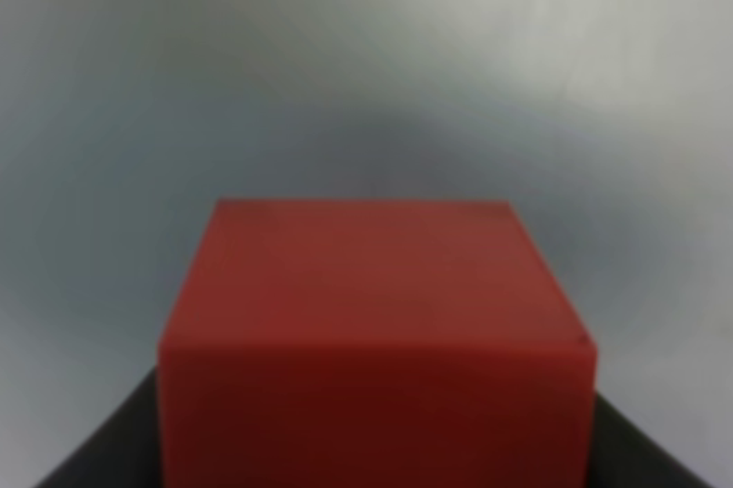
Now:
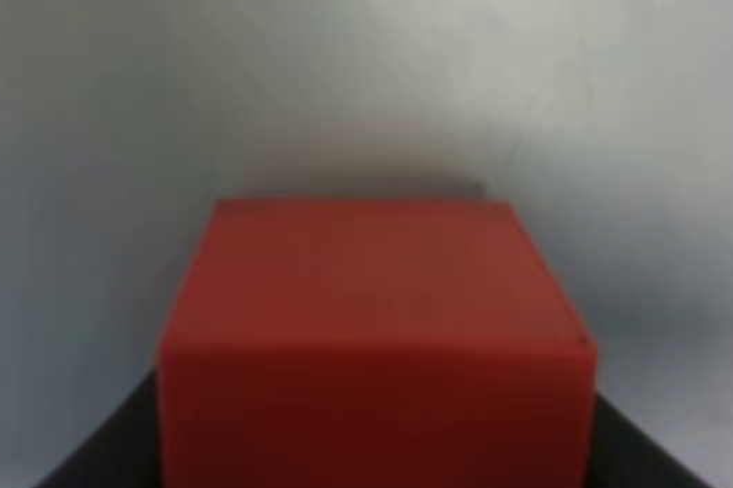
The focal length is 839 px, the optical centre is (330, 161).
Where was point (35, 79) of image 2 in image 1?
[186, 6]
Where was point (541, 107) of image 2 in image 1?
[597, 45]
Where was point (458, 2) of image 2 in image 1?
out of view
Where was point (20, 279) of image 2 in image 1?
[160, 173]
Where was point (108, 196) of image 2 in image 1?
[236, 107]
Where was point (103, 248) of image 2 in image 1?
[228, 150]
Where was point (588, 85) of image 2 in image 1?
[638, 27]
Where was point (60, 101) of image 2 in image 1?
[204, 25]
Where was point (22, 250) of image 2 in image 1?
[164, 149]
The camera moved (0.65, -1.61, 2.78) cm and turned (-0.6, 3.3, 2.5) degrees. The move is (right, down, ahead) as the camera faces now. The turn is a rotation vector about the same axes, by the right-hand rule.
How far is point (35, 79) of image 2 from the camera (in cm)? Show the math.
Match in image 1: (186, 6)
Lens distortion: small
Corrected for the turn = (186, 6) rotated by (0.6, -3.3, -2.5) degrees = (128, 3)
Disparity in x = 128 − 35 = 93 px
Pixels from centre = 128 − 330 = -202 px
Depth = (focal length × move right − pixels from centre × move ahead) / disparity = (839 × 0.65 − (-202) × 2.78) / 93 = (545.35 − (-561.56)) / 93 = 1106.91 / 93 = 11.9 cm
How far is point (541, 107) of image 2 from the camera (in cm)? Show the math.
Match in image 1: (597, 45)
Lens distortion: small
Corrected for the turn = (597, 45) rotated by (0.6, -3.3, -2.5) degrees = (540, 28)
Disparity in y = 28 − 107 = -79 px
Pixels from centre = 28 − 161 = -133 px
Depth = (focal length × move down − pixels from centre × move ahead) / disparity = (839 × (-1.61) − (-133) × 2.78) / (-79) = (-1350.79 − (-369.74)) / (-79) = -981.05 / (-79) = 12.4 cm
